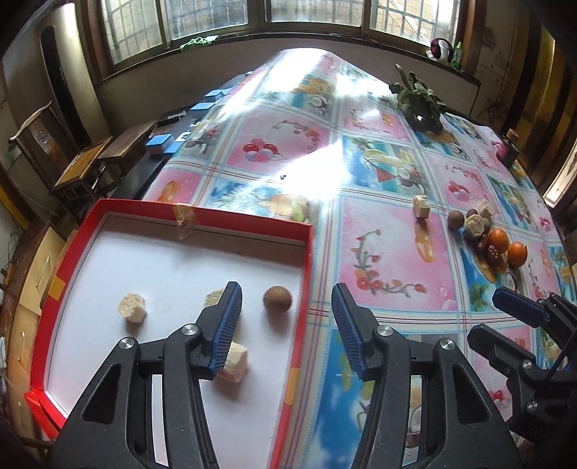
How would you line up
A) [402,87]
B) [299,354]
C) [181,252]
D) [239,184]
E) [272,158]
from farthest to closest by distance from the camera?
1. [402,87]
2. [272,158]
3. [239,184]
4. [181,252]
5. [299,354]

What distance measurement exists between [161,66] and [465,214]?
1668 millimetres

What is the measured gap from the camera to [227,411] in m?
0.117

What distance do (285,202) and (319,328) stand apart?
0.137 metres

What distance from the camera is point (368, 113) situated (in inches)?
14.55

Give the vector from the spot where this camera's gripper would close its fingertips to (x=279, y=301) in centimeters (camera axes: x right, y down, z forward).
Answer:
(-0.4, 1.3, 2.4)

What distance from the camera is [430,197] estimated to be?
0.244 metres

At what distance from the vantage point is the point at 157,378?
0.125 meters

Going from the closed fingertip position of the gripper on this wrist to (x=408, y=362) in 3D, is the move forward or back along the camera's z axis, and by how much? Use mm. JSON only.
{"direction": "back", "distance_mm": 73}

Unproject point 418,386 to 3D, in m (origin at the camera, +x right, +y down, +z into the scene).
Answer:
(0.109, 0.124, 0.127)

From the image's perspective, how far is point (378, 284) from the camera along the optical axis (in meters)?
0.184

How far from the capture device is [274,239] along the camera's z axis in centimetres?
20.3

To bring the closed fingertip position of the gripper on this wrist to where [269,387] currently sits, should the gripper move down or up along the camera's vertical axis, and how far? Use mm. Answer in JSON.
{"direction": "down", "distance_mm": 74}

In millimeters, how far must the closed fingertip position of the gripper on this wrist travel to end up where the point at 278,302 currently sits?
28

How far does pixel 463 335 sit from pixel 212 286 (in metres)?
0.240

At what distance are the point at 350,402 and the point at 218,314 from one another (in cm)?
12.6

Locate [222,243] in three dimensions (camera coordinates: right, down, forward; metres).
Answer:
(-0.059, 0.008, 0.203)

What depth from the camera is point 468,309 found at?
16.0 centimetres

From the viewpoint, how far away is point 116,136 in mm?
1333

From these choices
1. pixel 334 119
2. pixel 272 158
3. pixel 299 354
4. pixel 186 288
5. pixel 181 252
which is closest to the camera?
pixel 299 354

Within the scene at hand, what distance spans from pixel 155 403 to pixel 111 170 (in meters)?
1.420

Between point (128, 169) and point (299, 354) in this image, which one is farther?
point (128, 169)

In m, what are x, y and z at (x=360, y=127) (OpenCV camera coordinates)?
(0.131, -0.189, 0.341)

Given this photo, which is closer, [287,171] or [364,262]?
[364,262]

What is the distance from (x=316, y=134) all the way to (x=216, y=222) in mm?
213

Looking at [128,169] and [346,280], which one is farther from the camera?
[128,169]

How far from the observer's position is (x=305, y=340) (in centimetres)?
15.9
